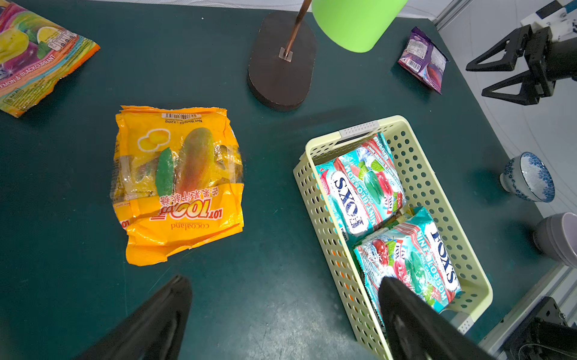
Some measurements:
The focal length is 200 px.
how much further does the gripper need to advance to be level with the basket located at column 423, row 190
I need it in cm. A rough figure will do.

23 centimetres.

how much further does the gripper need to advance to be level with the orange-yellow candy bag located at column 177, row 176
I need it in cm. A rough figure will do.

15 centimetres.

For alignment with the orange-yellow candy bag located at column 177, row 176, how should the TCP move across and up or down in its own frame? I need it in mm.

Left by 130 millimetres and down by 25 millimetres.

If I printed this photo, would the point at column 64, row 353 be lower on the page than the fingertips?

Yes.

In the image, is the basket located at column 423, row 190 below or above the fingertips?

Above.

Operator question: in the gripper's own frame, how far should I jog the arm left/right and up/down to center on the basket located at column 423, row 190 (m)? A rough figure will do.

Right by 0.24 metres and down by 0.09 metres.

